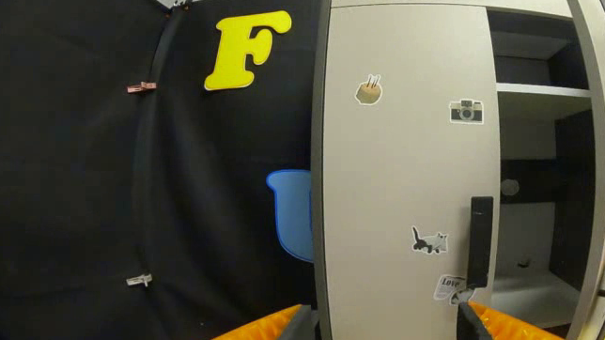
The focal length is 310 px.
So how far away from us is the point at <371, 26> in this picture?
41.7 cm.

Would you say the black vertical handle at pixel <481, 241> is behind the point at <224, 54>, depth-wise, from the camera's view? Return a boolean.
False

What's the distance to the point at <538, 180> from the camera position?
58.1 cm.

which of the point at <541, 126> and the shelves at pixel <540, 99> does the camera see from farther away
The point at <541, 126>.

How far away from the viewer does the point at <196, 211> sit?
95.3 cm.

